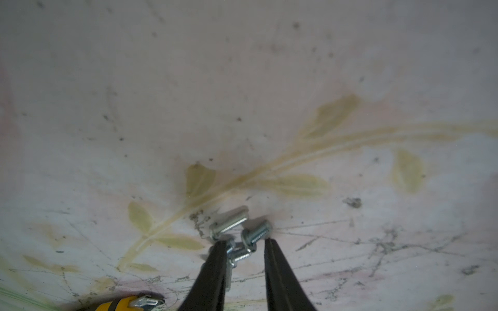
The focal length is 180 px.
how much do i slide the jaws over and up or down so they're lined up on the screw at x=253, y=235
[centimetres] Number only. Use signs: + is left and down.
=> [-0.4, -0.9]
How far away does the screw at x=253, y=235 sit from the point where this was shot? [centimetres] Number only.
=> 9.3
